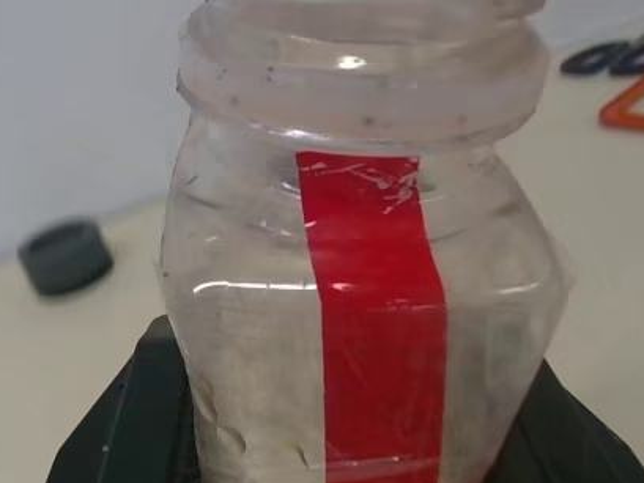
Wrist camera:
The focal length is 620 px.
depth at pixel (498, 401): 6 cm
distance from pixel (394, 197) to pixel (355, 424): 2 cm
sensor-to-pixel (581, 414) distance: 7 cm
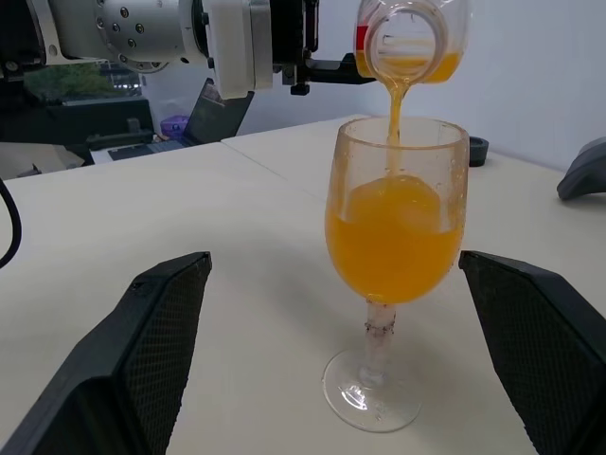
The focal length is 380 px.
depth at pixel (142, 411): 6 cm
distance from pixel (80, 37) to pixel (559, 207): 57 cm
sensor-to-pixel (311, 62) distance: 23 cm
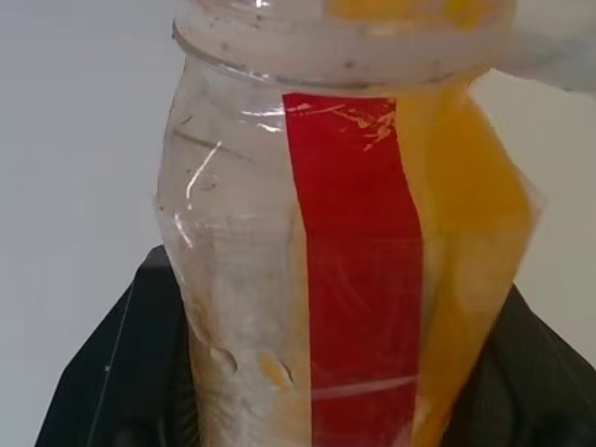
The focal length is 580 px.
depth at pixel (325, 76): 6 cm
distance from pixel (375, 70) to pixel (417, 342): 3 cm
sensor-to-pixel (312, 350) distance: 6 cm
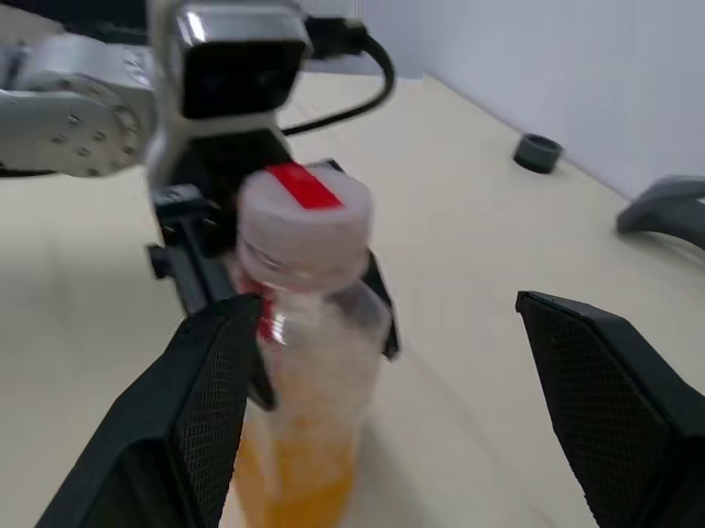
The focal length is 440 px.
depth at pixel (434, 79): 93 cm
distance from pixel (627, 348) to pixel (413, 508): 21 cm
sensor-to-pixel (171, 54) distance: 15 cm
